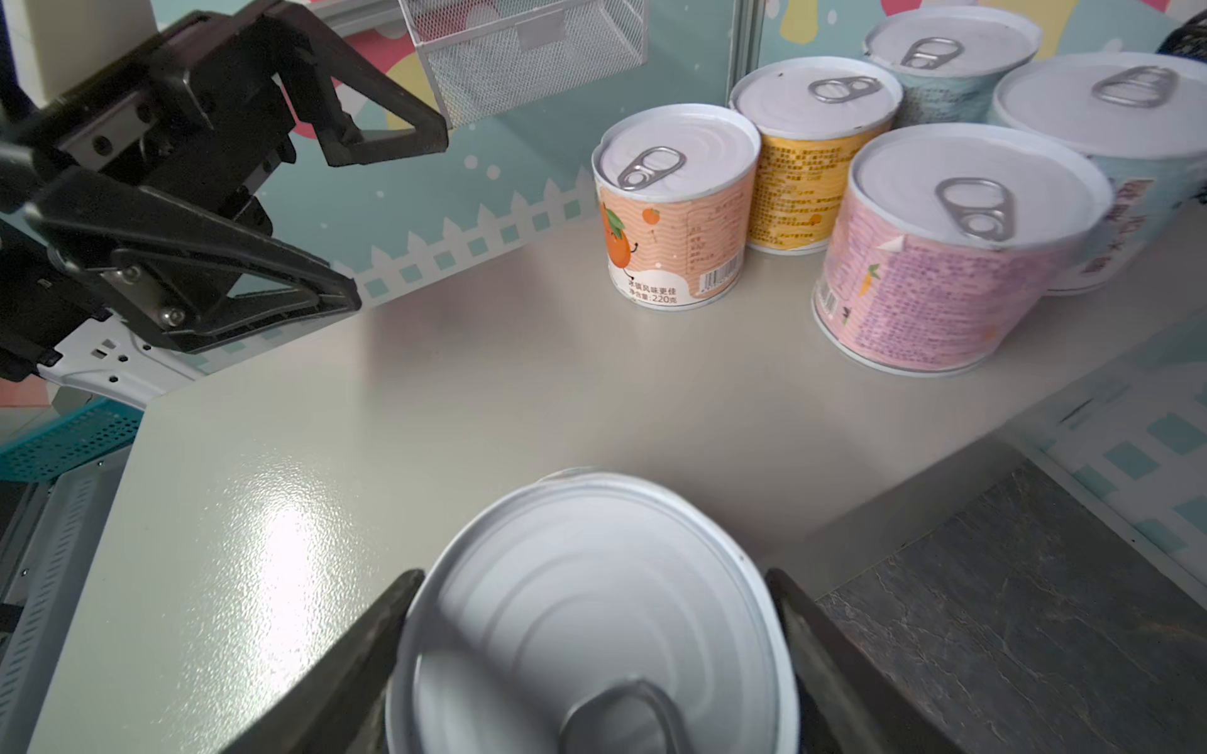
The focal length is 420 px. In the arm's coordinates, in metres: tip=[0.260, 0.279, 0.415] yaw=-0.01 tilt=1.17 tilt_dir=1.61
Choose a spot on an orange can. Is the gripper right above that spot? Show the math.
Orange can: at (672, 161)
Where the gripper would land: (588, 601)
Error right in the picture ~ 0.039 m
Error up in the picture ~ 0.164 m
Picture right, in the arm's axes = (cos(yaw), sin(yaw)) = (cos(-0.01), sin(-0.01)) = (1.000, -0.010)
Picture up, in the arm's axes = (-sin(yaw), cos(yaw)) = (0.010, 1.000)
Move = error right * picture right + error up * picture up = 0.039 * (1.000, -0.010) + 0.164 * (0.010, 1.000) = (0.041, 0.164) m
New position = tip + move = (0.260, 0.279) + (0.041, 0.164) = (0.301, 0.443) m
Length of the move = sqrt(0.041**2 + 0.164**2) = 0.169 m
Lined up (within 0.02 m)? 0.169 >= 0.02, so no
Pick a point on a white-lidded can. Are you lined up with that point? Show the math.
White-lidded can: at (949, 51)
Where the gripper would land: (588, 601)
Error right in the picture ~ 0.182 m
Error up in the picture ~ 0.218 m
Picture right, in the arm's axes = (cos(yaw), sin(yaw)) = (cos(-0.01), sin(-0.01)) = (1.000, -0.010)
Picture up, in the arm's axes = (-sin(yaw), cos(yaw)) = (0.010, 1.000)
Move = error right * picture right + error up * picture up = 0.182 * (1.000, -0.010) + 0.218 * (0.010, 1.000) = (0.184, 0.216) m
New position = tip + move = (0.260, 0.279) + (0.184, 0.216) = (0.444, 0.495) m
Length of the move = sqrt(0.184**2 + 0.216**2) = 0.284 m
Lined up (within 0.02 m)? 0.284 >= 0.02, so no
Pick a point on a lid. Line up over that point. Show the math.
Lid: at (806, 98)
Where the gripper would land: (588, 601)
Error right in the picture ~ 0.109 m
Error up in the picture ~ 0.200 m
Picture right, in the arm's axes = (cos(yaw), sin(yaw)) = (cos(-0.01), sin(-0.01)) = (1.000, -0.010)
Picture up, in the arm's axes = (-sin(yaw), cos(yaw)) = (0.010, 1.000)
Move = error right * picture right + error up * picture up = 0.109 * (1.000, -0.010) + 0.200 * (0.010, 1.000) = (0.111, 0.199) m
New position = tip + move = (0.260, 0.279) + (0.111, 0.199) = (0.371, 0.478) m
Length of the move = sqrt(0.111**2 + 0.199**2) = 0.228 m
Lined up before the move (within 0.02 m)? 0.228 >= 0.02, so no
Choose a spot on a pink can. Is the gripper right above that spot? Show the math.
Pink can: at (974, 205)
Where the gripper would land: (588, 601)
Error right in the picture ~ 0.133 m
Error up in the picture ~ 0.105 m
Picture right, in the arm's axes = (cos(yaw), sin(yaw)) = (cos(-0.01), sin(-0.01)) = (1.000, -0.010)
Picture up, in the arm's axes = (-sin(yaw), cos(yaw)) = (0.010, 1.000)
Move = error right * picture right + error up * picture up = 0.133 * (1.000, -0.010) + 0.105 * (0.010, 1.000) = (0.134, 0.104) m
New position = tip + move = (0.260, 0.279) + (0.134, 0.104) = (0.394, 0.383) m
Length of the move = sqrt(0.134**2 + 0.104**2) = 0.170 m
Lined up (within 0.02 m)? 0.170 >= 0.02, so no
